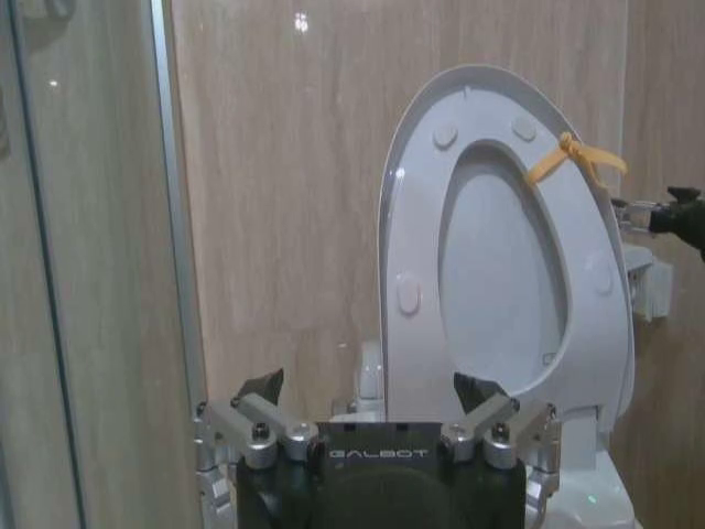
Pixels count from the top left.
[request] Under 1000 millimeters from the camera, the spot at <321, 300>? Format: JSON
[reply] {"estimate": true}
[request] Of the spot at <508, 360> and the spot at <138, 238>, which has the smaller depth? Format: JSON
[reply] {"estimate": "spot at <508, 360>"}
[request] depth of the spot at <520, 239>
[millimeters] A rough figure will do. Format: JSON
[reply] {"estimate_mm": 575}
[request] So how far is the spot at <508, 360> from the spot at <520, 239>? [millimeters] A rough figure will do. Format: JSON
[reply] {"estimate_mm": 150}
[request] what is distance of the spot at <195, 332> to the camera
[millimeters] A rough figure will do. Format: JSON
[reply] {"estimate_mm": 825}
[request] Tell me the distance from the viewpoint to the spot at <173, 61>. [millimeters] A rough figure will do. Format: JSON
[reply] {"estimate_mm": 763}
